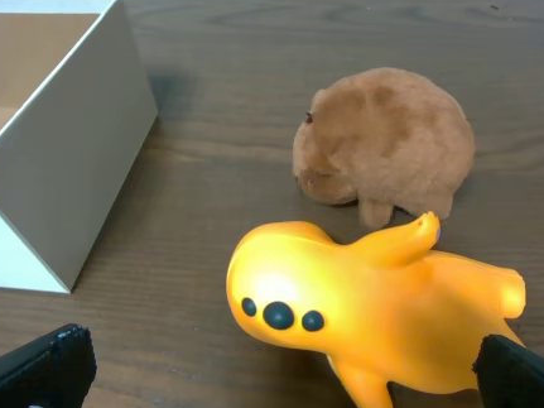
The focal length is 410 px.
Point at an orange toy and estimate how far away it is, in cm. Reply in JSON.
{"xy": [384, 303], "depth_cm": 17.2}
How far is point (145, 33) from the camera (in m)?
0.463
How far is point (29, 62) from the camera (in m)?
0.337
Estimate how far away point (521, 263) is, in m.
0.250
